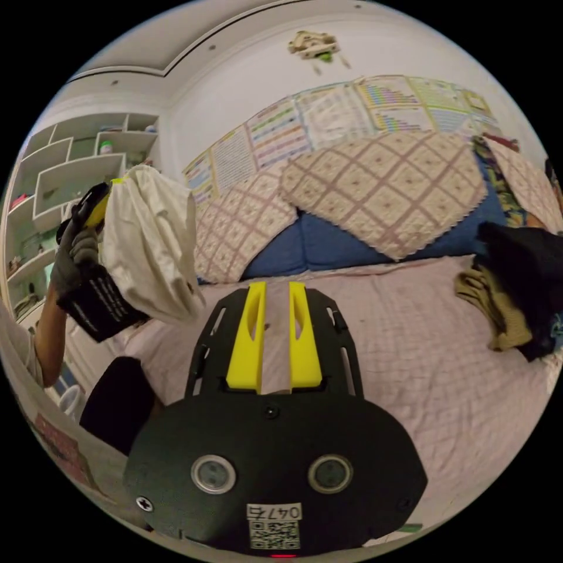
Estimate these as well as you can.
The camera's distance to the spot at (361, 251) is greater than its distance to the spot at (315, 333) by 550mm.
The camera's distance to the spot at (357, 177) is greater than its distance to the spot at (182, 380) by 297mm.
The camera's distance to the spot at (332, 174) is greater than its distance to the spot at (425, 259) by 150mm.
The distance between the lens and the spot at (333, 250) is 691mm.
